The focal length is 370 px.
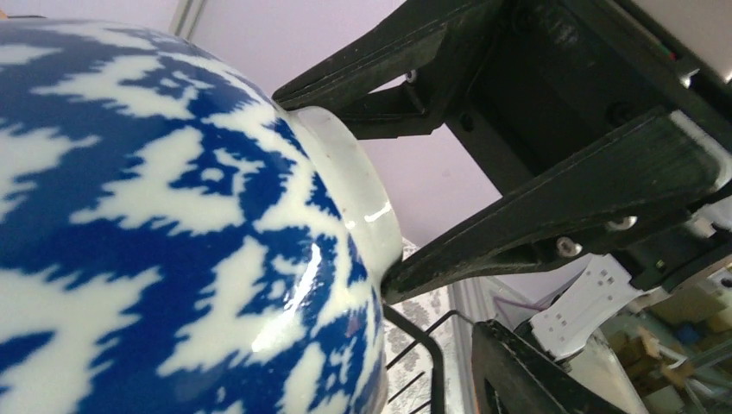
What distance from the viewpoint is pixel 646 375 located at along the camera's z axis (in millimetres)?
2921

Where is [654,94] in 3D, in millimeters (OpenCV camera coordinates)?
(70, -27, 90)

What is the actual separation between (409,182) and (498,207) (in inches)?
28.41

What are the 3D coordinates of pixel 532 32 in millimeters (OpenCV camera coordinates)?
(49, -52, 111)

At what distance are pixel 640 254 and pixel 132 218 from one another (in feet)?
1.470

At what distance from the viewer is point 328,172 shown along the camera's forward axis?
0.073m

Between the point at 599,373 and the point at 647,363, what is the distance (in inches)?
109.38

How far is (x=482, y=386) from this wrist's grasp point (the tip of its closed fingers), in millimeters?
34

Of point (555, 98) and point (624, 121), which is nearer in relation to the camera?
point (624, 121)

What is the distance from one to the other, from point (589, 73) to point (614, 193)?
0.127 ft

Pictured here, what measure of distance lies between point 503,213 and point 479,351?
31 millimetres

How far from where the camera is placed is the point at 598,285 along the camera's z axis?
1.408 ft

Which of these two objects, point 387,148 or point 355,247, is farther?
point 387,148

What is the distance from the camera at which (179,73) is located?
0.186 feet

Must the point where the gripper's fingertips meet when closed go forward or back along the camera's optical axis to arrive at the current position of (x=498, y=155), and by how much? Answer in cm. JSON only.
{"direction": "forward", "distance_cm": 4.7}

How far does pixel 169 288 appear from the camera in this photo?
0.129 ft

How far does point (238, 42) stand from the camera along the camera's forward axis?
0.685m

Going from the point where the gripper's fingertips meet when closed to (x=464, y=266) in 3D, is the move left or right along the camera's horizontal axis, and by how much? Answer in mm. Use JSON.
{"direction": "right", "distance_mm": 21}

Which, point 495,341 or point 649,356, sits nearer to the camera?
point 495,341

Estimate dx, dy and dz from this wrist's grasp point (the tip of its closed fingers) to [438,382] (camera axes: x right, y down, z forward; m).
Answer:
(0.061, 0.120, 0.231)

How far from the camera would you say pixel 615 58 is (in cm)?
9.4

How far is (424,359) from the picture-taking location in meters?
0.567

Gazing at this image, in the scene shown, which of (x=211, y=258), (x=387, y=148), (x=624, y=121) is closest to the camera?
(x=211, y=258)

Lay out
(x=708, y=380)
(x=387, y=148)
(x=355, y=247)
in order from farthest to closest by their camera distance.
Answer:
(x=708, y=380)
(x=387, y=148)
(x=355, y=247)

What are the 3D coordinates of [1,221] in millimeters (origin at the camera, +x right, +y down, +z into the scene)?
(-34, 1, 34)

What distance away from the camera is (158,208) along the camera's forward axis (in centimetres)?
4.1
